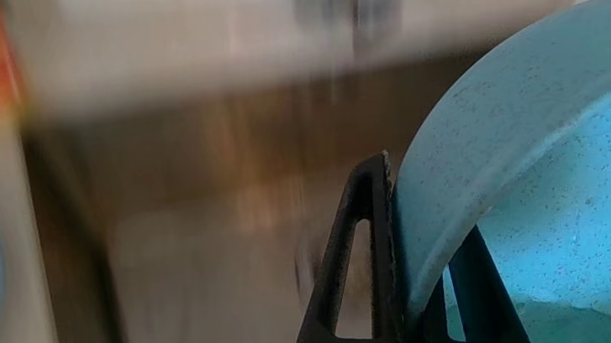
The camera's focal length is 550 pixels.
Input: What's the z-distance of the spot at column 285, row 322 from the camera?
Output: about 55.5 cm
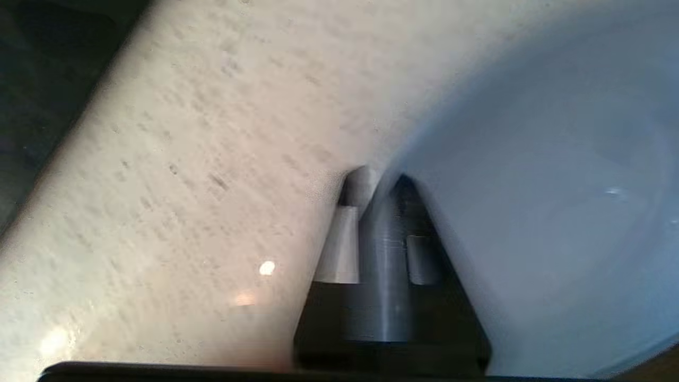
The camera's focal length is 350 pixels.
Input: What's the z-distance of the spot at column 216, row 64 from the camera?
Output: about 11.3 cm
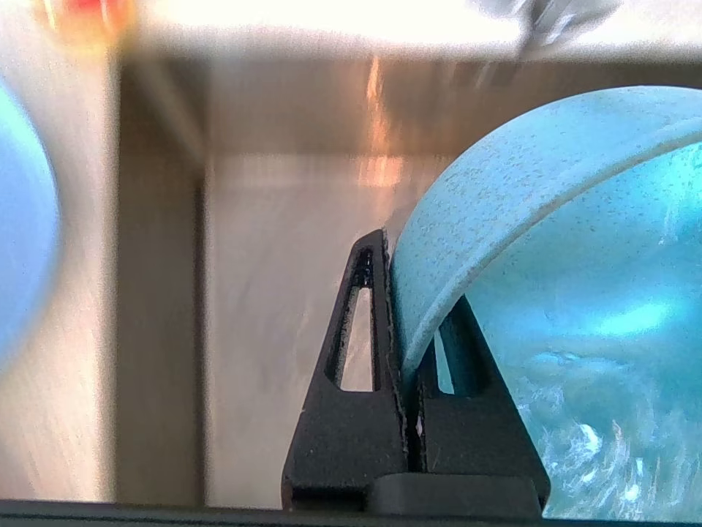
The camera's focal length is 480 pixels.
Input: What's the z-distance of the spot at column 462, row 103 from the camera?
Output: about 40.9 cm
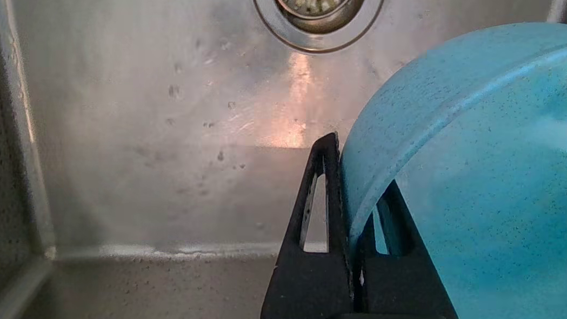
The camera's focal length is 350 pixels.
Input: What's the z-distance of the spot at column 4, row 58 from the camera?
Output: about 28.1 cm
